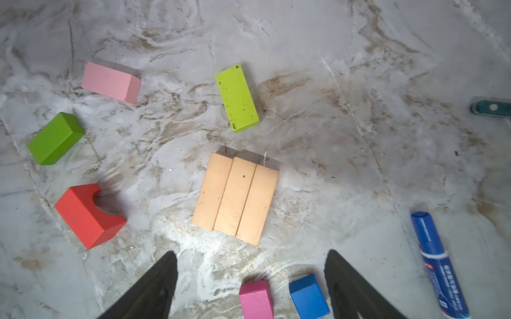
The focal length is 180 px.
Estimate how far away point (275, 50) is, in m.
0.20
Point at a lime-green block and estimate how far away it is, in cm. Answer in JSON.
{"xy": [240, 108], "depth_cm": 18.6}
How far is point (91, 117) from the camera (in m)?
0.22
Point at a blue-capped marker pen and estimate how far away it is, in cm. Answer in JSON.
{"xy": [442, 277], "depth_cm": 16.0}
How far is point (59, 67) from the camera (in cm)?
23.0
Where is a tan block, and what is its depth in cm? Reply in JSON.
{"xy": [219, 166], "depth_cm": 18.9}
